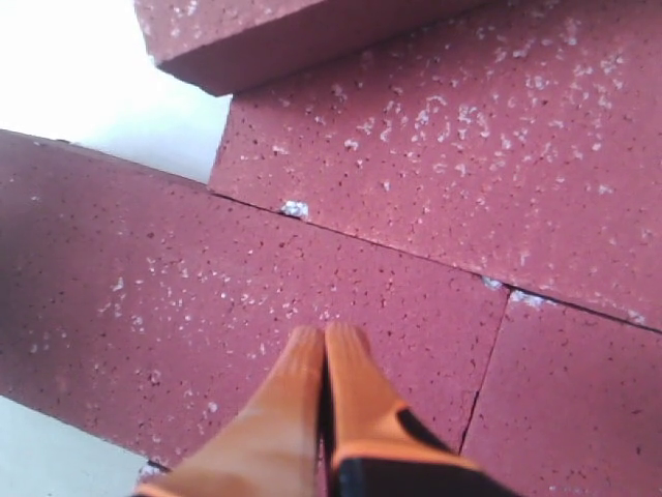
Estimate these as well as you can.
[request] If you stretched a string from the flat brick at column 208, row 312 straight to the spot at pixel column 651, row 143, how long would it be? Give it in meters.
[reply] 0.179 metres
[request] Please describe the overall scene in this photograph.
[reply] Several reddish, brick-like blocks with pale specks and small pits lie close together, with narrow seams between them. An orange gripper with its fingertips together extends from the bottom edge, and a pale surface is visible at the left.
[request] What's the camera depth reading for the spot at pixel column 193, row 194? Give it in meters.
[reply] 0.214 metres
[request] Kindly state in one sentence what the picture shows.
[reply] The picture shows an orange gripper over an arrangement of speckled, reddish blocks on a pale surface.
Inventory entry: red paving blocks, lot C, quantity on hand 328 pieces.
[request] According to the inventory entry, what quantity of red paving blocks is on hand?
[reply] 328 pieces
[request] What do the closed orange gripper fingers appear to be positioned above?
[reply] The orange gripper fingers are positioned above the reddish, speckled blocks.
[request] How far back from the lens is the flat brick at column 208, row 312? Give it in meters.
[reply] 0.215 metres
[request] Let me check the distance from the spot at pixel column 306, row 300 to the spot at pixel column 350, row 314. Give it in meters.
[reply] 0.019 metres
